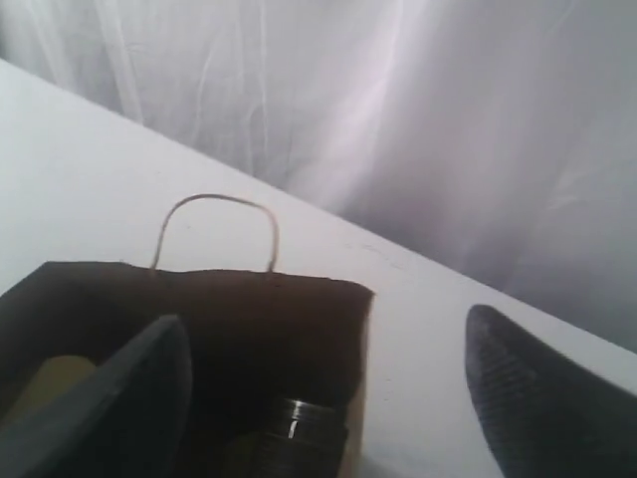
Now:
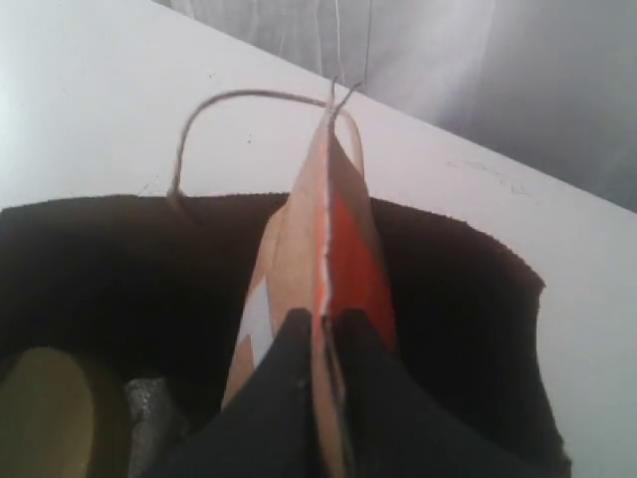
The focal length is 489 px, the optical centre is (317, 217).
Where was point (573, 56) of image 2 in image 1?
[432, 170]
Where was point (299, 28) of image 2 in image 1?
[233, 135]
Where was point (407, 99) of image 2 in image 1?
[319, 194]
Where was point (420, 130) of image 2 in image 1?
[327, 219]
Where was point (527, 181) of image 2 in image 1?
[404, 259]
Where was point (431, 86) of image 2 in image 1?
[337, 185]
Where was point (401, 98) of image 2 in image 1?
[314, 193]
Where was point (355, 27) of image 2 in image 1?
[279, 138]
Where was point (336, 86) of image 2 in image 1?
[263, 181]
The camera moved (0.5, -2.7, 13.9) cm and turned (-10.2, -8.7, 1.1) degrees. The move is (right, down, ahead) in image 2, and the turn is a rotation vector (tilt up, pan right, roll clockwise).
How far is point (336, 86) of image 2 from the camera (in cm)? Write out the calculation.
Match in image 1: (263, 181)
Lens distortion: small
With the camera's turn undone = (263, 181) rotated by (10.2, 8.7, -1.1) degrees = (336, 92)
Disparity in y = 92 − 86 = 6 px, too small to triangulate
Estimated depth ≈ 61.6 cm
